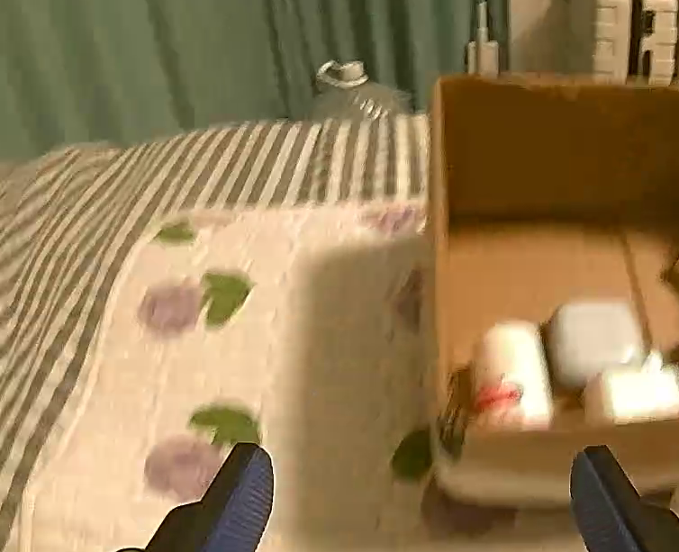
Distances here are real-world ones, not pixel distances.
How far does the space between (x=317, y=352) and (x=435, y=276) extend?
0.430 feet

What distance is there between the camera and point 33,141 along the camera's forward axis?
1.045m

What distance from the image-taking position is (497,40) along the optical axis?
190.1 cm

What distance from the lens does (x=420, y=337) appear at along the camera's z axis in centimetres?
30.9

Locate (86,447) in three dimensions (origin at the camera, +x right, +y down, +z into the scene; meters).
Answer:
(-0.142, 0.091, 0.273)

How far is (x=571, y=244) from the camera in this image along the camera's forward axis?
1.060ft

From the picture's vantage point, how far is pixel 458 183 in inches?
12.56

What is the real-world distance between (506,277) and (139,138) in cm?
124.0

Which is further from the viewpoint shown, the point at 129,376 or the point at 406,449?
the point at 129,376

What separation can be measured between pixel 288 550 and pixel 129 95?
1.300m

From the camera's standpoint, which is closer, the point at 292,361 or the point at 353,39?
the point at 292,361

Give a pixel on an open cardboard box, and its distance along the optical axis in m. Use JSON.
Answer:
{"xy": [609, 147], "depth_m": 0.286}

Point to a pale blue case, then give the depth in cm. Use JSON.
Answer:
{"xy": [593, 339], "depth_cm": 26.0}

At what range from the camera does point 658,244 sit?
0.311 metres

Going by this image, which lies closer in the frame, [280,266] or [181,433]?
[181,433]

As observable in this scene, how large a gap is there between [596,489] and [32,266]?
1.467ft

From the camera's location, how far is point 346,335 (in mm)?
315

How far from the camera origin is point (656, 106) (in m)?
0.260

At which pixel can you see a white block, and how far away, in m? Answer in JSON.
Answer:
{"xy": [633, 395], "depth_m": 0.225}

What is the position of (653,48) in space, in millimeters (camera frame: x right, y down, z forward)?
(901, -701, 1354)
